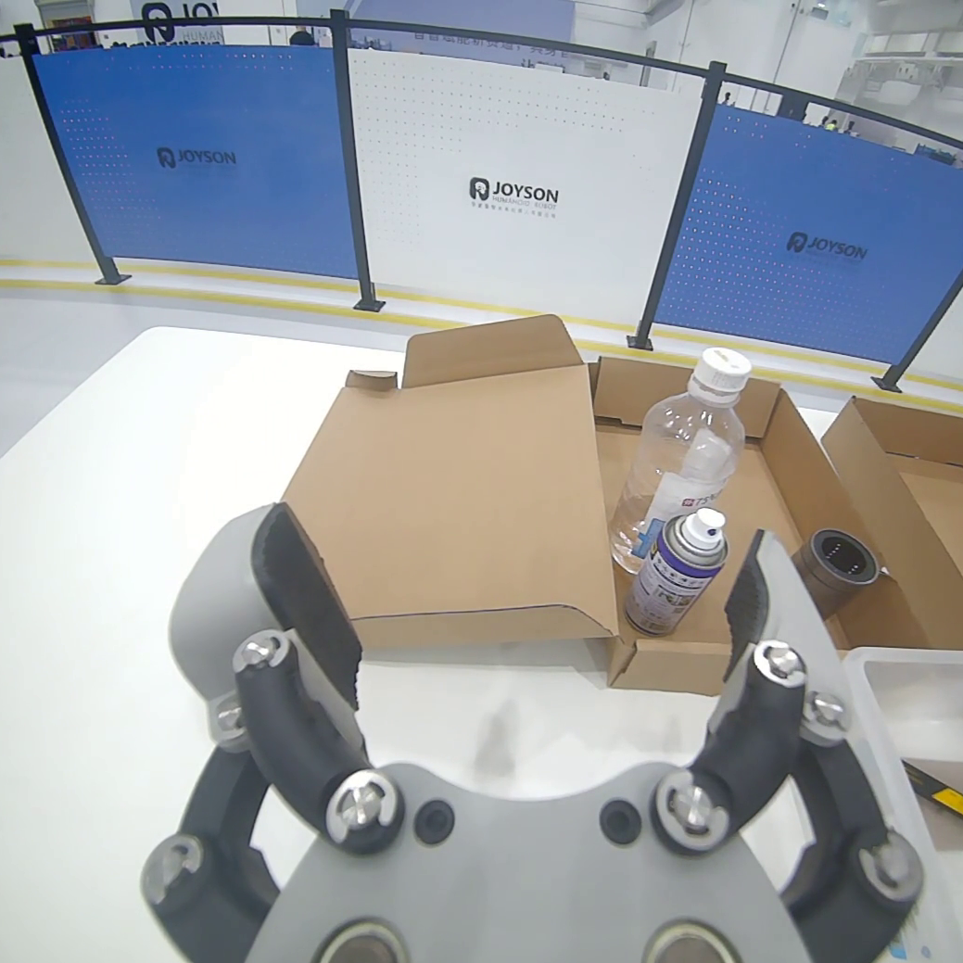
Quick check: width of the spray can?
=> about 1.6 inches
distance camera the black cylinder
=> about 12.8 inches
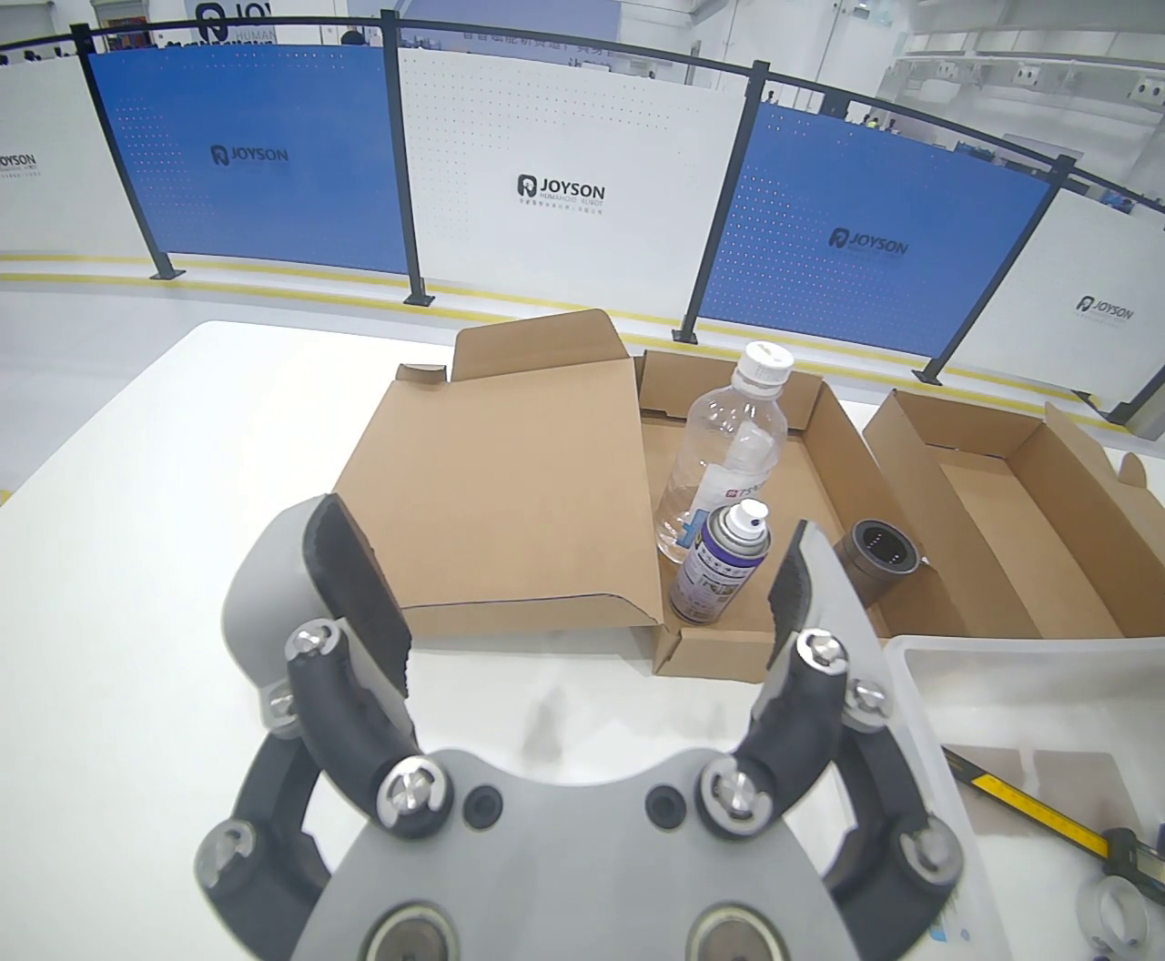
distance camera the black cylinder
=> about 12.8 inches
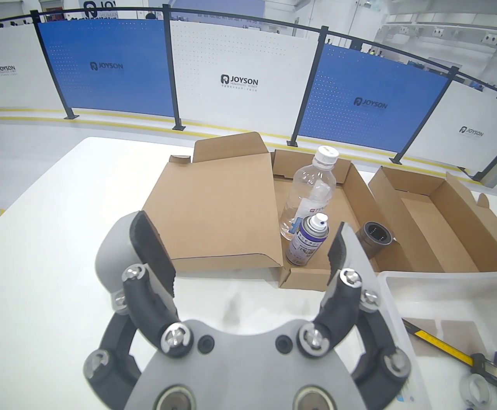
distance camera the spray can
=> about 10.8 inches
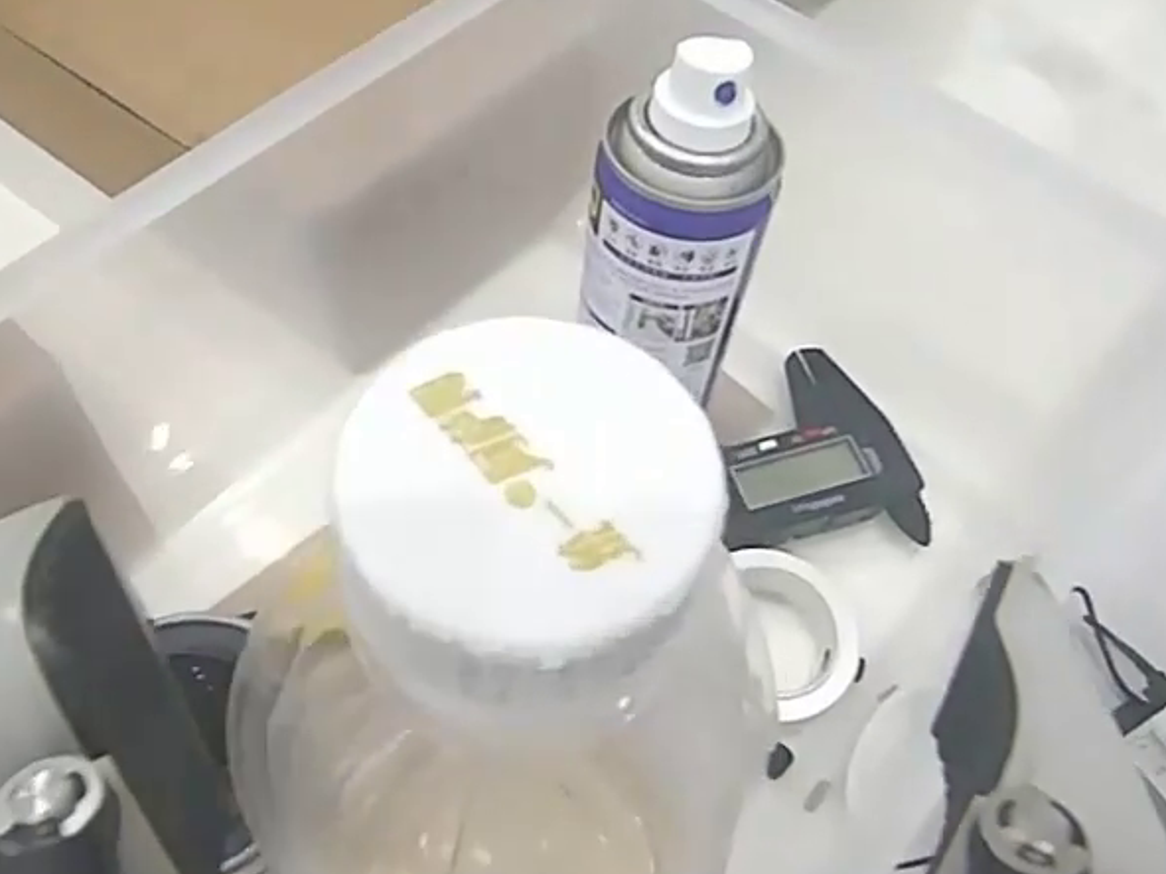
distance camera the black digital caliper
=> about 10.9 inches
